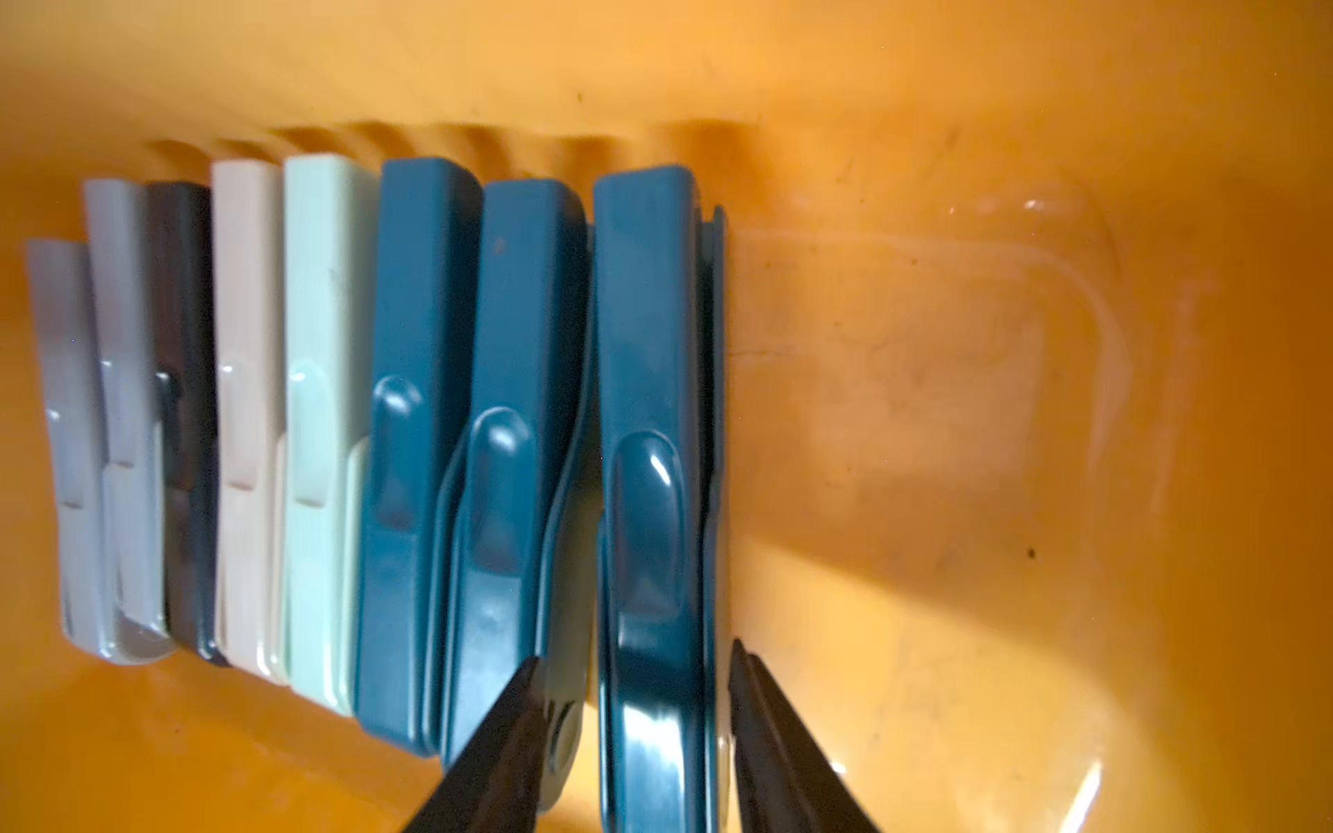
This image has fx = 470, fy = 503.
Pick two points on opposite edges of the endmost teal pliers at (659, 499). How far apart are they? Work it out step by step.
Actual span ≈ 2.4 cm
Edge pixels: (603, 500), (720, 499)
Span in the image = √((720 − 603)² + (500 − 499)²) = 117 px
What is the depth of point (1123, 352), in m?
0.097
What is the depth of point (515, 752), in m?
0.076
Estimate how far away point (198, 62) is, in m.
0.107
